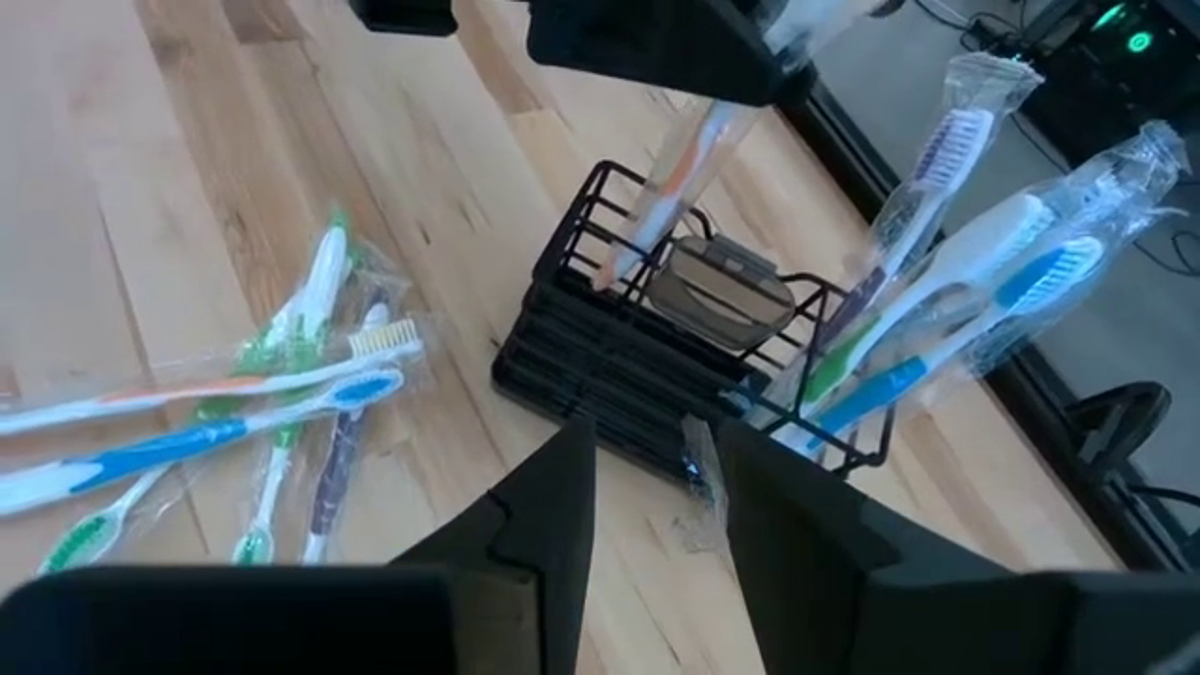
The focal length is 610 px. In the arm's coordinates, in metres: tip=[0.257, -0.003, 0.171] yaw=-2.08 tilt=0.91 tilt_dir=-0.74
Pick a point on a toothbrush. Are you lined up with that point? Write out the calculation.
Toothbrush: at (47, 484)
Spot straight below the gripper: (505, 587)
Gap right in the image ≈ -0.175 m
Gap up in the image ≈ 0.027 m
Image right, in the arm's axes = (cos(yaw), sin(yaw)) = (cos(-2.08), sin(-2.08)) = (-0.487, -0.873)
Image up, in the arm's axes = (-sin(yaw), cos(yaw)) = (0.873, -0.487)
Move = gap right × image right + gap up × image up = -0.175 × (-0.487, -0.873) + 0.027 × (0.873, -0.487) = (0.109, 0.140) m
Target = tip + move = (0.257, -0.003) + (0.109, 0.140) = (0.366, 0.137) m
Length of the move = √(0.109² + 0.140²) = 0.177 m
Lined up (within 0.02 m)? 0.177 ≥ 0.02, so no
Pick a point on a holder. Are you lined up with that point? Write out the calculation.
Holder: at (597, 359)
Spot straight below the gripper: (505, 587)
Gap right in the image ≈ 0.023 m
Gap up in the image ≈ 0.082 m
Image right, in the arm's axes = (cos(yaw), sin(yaw)) = (cos(-2.08), sin(-2.08)) = (-0.487, -0.873)
Image up, in the arm's axes = (-sin(yaw), cos(yaw)) = (0.873, -0.487)
Move = gap right × image right + gap up × image up = 0.023 × (-0.487, -0.873) + 0.082 × (0.873, -0.487) = (0.060, -0.060) m
Target = tip + move = (0.257, -0.003) + (0.060, -0.060) = (0.317, -0.063) m
Length of the move = √(0.060² + (-0.060)²) = 0.085 m
Lined up (within 0.02 m)? 0.085 ≥ 0.02, so no
